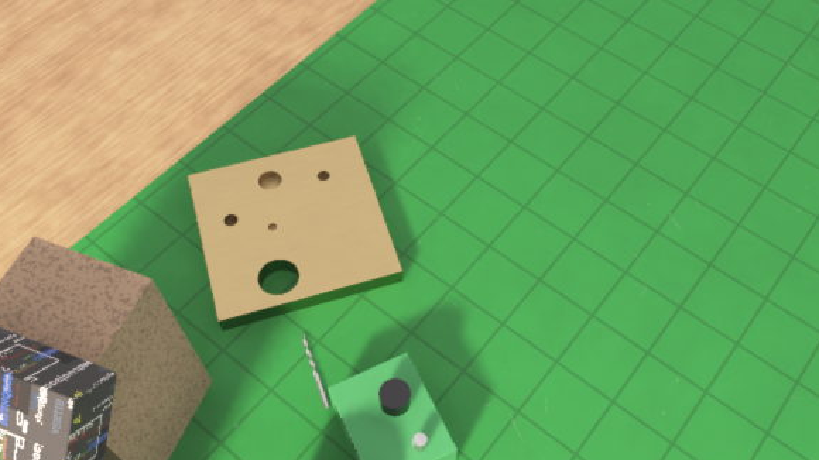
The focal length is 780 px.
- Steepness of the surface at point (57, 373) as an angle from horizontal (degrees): 42°
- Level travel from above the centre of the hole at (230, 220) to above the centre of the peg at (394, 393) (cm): 21.2 cm
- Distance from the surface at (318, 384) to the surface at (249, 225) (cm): 14.7 cm
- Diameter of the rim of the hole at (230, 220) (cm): 1.2 cm
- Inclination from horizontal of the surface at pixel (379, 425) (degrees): 0°
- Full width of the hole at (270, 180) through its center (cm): 2.0 cm
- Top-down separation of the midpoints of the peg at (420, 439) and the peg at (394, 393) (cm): 3.5 cm
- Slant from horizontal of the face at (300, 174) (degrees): 0°
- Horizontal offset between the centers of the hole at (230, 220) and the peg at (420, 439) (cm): 24.7 cm
